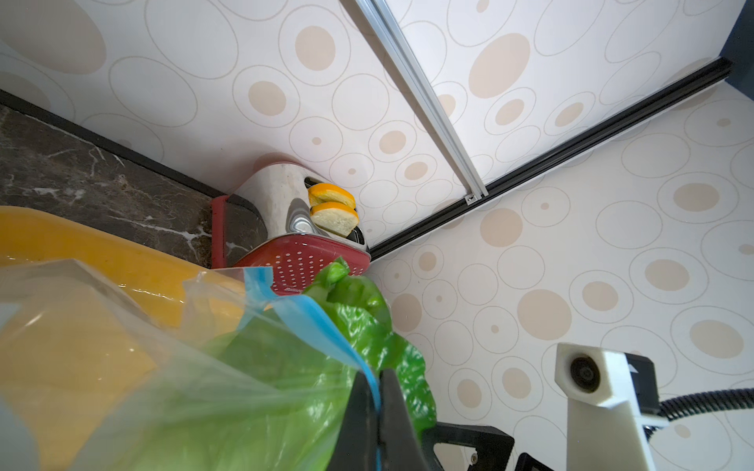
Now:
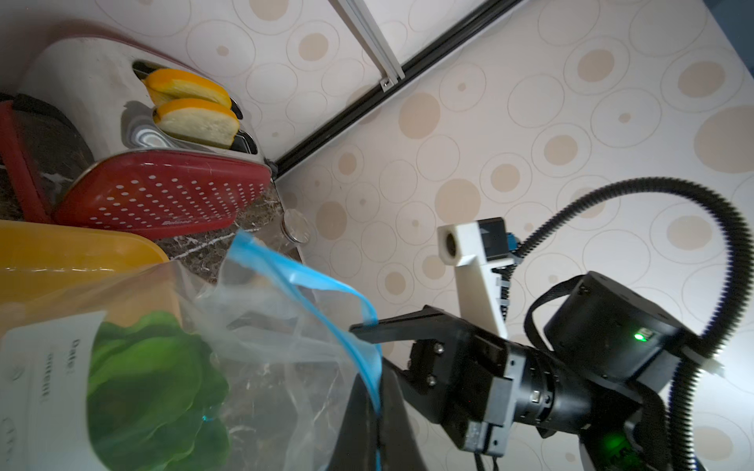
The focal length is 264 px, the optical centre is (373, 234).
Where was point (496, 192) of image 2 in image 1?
[591, 310]
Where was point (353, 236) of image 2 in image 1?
[426, 332]
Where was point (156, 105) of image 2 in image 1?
[312, 205]
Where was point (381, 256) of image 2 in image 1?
[455, 359]
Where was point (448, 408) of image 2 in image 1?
moved
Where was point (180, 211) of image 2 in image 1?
[300, 281]
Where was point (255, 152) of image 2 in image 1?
[362, 243]
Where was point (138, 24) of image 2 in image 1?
[307, 154]
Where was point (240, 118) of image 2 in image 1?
[356, 217]
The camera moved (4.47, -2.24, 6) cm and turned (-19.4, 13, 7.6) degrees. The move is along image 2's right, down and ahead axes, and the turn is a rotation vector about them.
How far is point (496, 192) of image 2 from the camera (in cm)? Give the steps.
Match in image 1: (591, 310)
Lens distortion: small
With the camera's turn undone = (591, 310) rotated by (19.4, -13, -7.6) degrees = (503, 193)
Shift in x = 503 - 496 = 7 px, too small to triangulate
Depth ≈ 59.4 cm
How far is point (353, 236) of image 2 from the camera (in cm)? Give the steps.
Match in image 1: (426, 332)
Lens distortion: small
With the camera's turn undone = (426, 332) rotated by (19.4, -13, -7.6) degrees = (369, 234)
Shift in x = 369 - 353 = 16 px
Pixels from centre = 369 - 373 = -4 px
Depth = (focal length * move right - pixels from centre * move ahead) / shift = (264 * 4.47 - (-4) * 6) / 16 = (1180.08 - (-24)) / 16 = 1204.08 / 16 = 75.3 cm
